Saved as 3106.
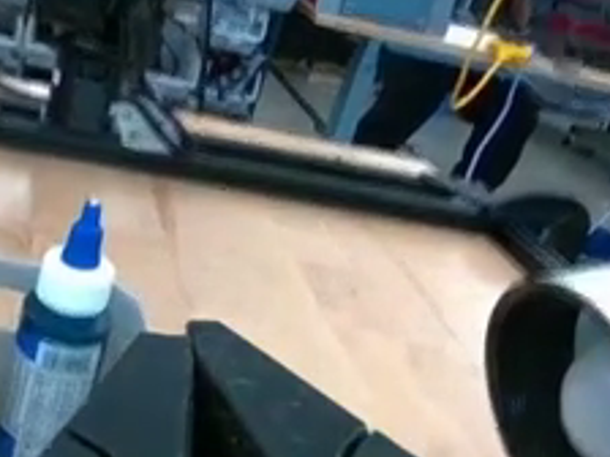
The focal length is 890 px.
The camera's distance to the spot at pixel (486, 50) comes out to 2364 millimetres.
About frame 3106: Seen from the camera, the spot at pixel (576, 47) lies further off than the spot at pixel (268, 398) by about 2630 millimetres.
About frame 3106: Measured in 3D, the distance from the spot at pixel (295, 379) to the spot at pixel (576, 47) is 2776 millimetres.
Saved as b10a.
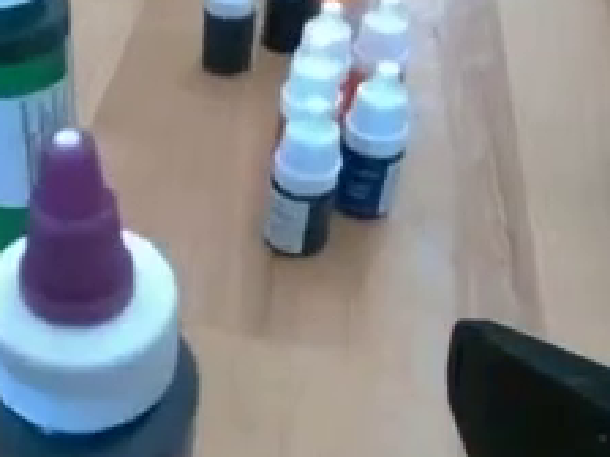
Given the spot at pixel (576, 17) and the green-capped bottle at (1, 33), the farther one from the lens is the spot at pixel (576, 17).
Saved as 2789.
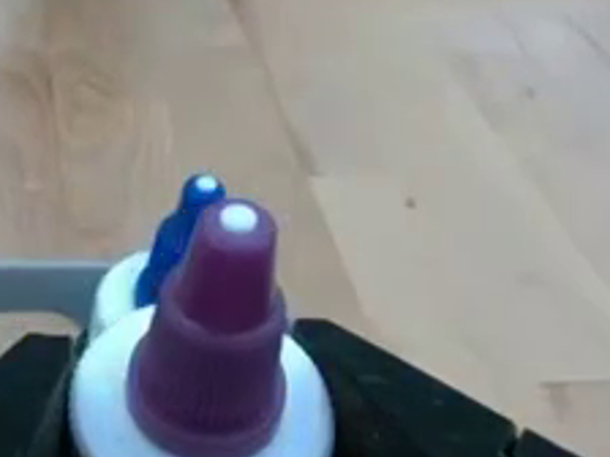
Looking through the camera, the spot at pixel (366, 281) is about 310 millimetres away.
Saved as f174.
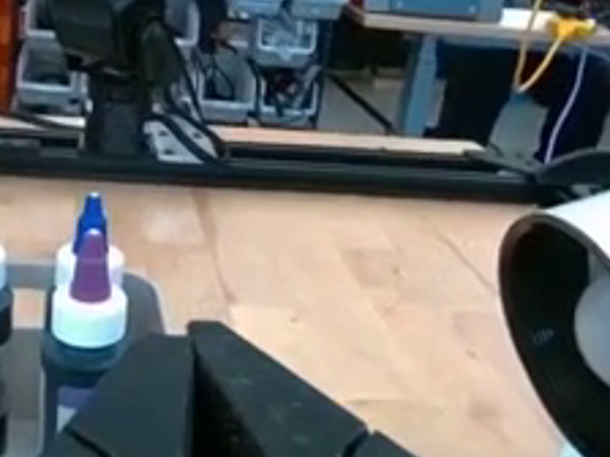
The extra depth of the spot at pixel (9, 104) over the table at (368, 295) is 1903 millimetres.
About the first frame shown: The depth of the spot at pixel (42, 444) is 327 millimetres.
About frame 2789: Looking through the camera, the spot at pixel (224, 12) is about 425 millimetres away.
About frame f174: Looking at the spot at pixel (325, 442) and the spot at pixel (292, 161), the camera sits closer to the spot at pixel (325, 442).
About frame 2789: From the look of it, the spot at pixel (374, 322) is 297 millimetres from the camera.
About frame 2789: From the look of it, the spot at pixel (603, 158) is 403 millimetres from the camera.
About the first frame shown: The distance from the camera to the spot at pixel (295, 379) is 91 millimetres.
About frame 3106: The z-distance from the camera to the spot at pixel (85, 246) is 311 millimetres.
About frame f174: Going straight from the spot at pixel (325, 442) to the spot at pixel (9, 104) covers 2597 millimetres.
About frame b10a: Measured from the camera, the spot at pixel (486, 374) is 107 millimetres away.
